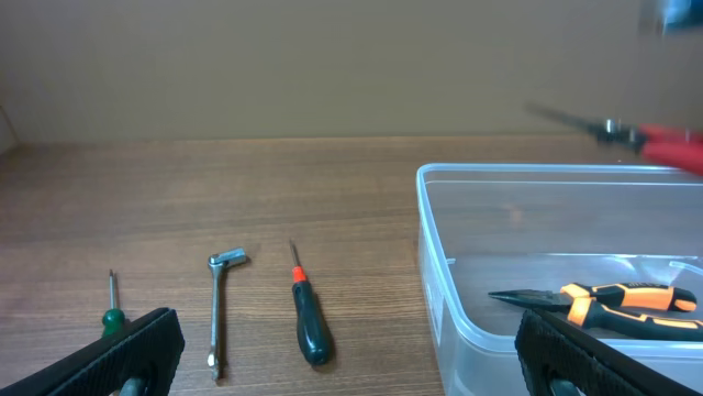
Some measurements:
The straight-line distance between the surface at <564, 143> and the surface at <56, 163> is 32.2 inches.
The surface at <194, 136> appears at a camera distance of 24.3 inches.
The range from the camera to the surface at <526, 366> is 3.6 inches.
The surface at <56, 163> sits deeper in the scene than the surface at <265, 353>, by 10.6 inches.
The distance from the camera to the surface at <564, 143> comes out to 23.6 inches.
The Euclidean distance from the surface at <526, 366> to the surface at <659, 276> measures 13.9 inches.
